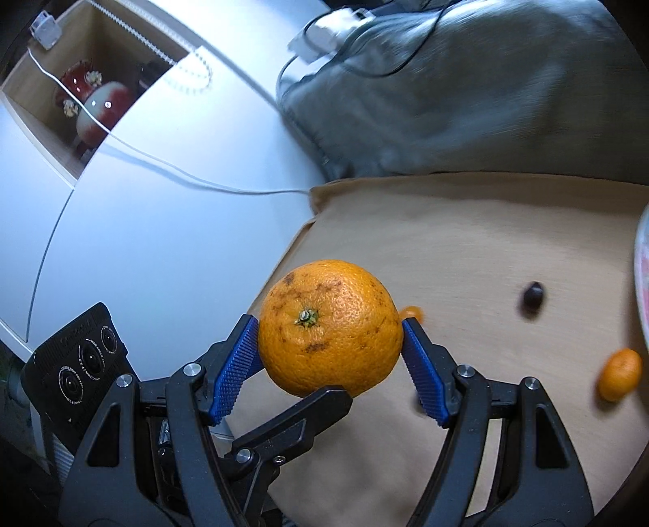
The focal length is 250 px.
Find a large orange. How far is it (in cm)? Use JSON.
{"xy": [329, 322], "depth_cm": 9.4}
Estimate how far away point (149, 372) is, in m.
0.316
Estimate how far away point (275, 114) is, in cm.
37.9
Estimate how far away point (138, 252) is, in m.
0.292
